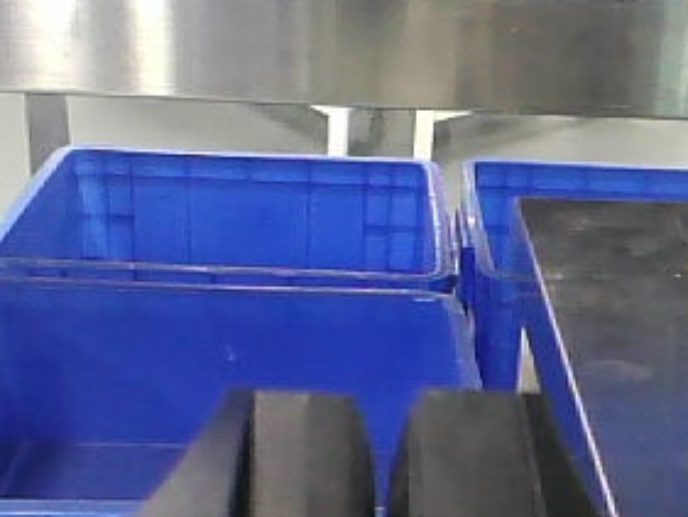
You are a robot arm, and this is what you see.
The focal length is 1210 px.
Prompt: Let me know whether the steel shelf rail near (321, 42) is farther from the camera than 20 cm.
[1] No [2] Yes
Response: [2]

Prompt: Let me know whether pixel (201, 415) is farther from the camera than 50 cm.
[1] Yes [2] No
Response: [1]

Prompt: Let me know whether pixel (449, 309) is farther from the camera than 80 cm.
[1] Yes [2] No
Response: [1]

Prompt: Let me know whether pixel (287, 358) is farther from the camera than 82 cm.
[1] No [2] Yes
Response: [2]

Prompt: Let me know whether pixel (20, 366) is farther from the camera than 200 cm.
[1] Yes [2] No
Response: [2]

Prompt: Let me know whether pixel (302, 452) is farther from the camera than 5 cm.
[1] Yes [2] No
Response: [1]

